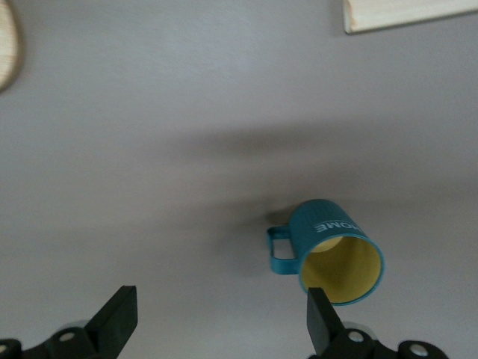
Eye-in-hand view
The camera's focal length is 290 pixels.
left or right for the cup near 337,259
Right
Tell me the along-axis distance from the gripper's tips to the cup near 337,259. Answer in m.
Roughly 0.178 m
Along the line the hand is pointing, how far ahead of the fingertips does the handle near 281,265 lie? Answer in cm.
Roughly 12.3 cm
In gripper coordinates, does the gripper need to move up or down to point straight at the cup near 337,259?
Down
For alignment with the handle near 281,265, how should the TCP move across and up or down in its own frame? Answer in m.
Right: 0.050 m, down: 0.032 m
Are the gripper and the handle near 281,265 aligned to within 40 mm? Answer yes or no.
No
